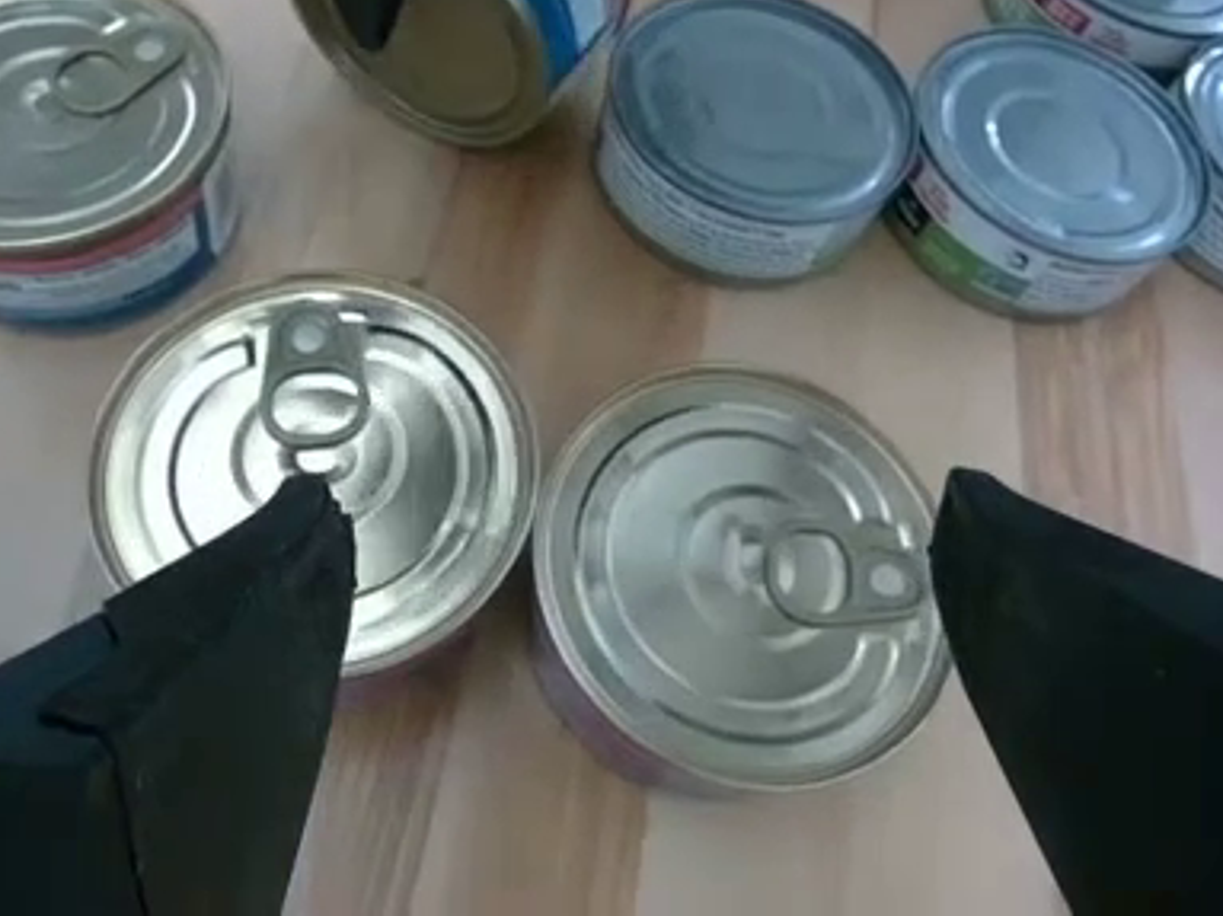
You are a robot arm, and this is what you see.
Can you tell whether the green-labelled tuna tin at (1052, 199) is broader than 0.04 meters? yes
